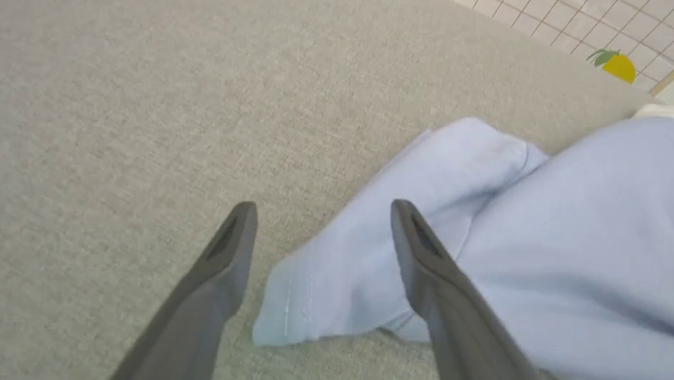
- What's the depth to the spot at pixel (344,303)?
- roughly 13.8 centimeters
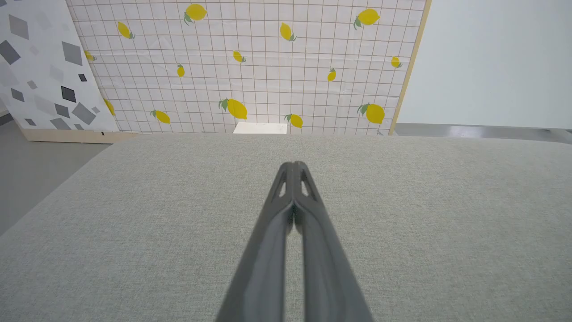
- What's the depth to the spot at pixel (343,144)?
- roughly 40.7 centimeters
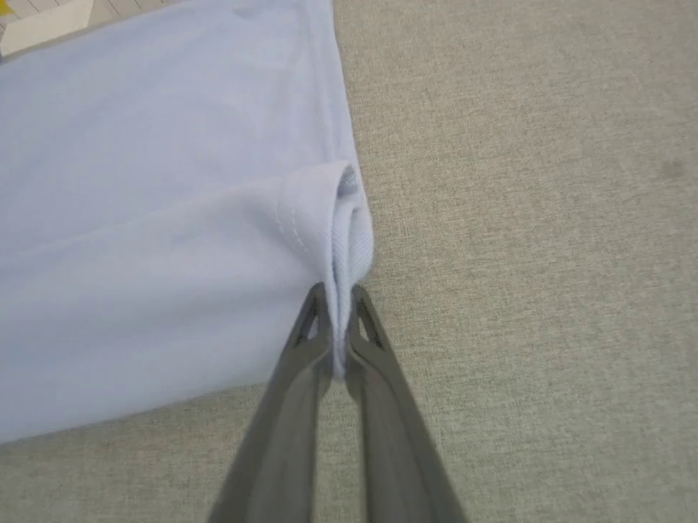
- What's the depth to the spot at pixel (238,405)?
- roughly 15.0 centimeters
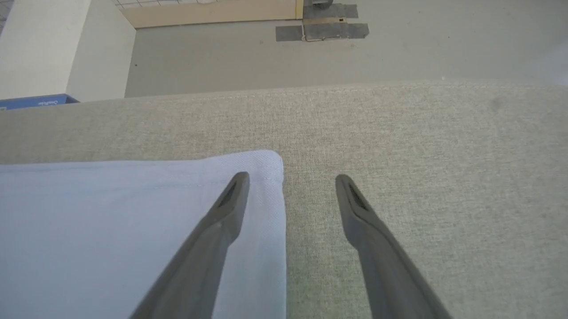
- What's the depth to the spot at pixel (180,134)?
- roughly 15.9 centimeters
